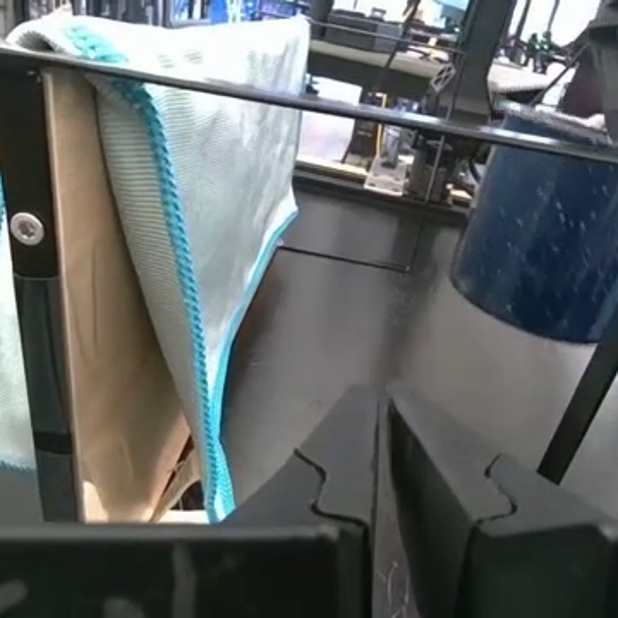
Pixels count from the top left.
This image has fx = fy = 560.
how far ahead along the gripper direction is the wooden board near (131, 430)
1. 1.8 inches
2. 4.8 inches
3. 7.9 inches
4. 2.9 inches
4
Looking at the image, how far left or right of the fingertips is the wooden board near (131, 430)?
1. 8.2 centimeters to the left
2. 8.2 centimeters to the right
1
